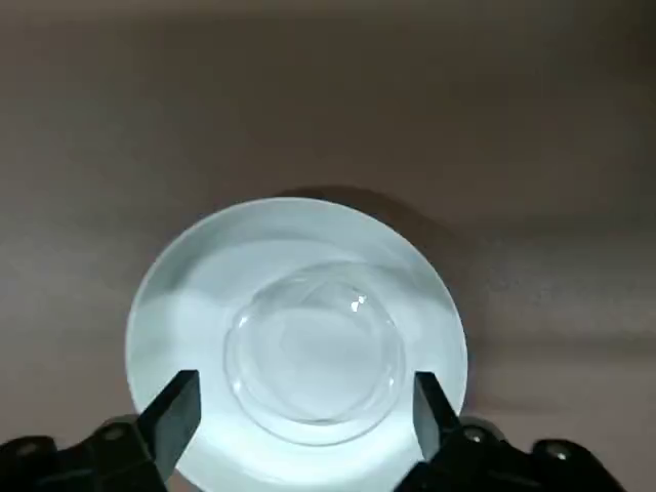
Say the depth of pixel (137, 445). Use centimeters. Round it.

10 centimeters

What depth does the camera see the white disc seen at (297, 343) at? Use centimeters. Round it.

23 centimeters

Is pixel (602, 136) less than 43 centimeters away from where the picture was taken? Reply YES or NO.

YES

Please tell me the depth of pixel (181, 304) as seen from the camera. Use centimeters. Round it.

23 centimeters

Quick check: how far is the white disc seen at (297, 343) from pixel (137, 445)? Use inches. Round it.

5 inches

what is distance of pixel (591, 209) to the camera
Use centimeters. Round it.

21 centimeters

